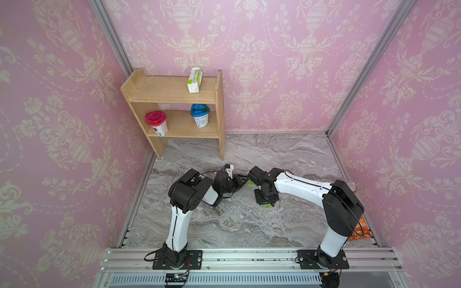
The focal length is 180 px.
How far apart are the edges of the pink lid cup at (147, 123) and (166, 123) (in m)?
0.085
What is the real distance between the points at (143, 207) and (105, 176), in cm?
24.2
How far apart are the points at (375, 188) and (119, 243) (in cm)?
125.7
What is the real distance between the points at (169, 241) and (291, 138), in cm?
92.3
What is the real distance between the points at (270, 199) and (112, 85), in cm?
86.9
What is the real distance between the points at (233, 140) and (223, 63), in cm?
47.7
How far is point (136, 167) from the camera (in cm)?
100.1
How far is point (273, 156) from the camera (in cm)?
110.5
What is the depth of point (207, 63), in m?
0.898
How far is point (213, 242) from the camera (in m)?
0.801
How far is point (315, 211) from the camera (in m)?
0.883
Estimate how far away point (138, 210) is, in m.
0.901
